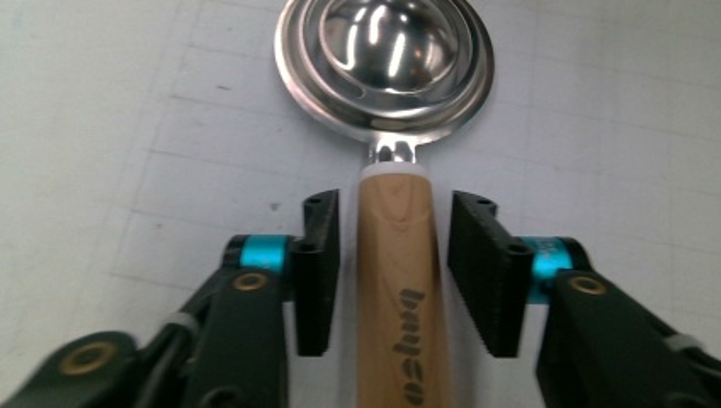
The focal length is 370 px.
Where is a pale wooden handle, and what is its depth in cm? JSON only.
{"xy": [403, 379], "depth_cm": 7.4}
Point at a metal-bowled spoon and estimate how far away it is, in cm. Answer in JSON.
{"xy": [383, 62], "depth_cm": 10.5}
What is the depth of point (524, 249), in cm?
6.9
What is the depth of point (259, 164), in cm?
11.7
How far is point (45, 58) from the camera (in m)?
0.123
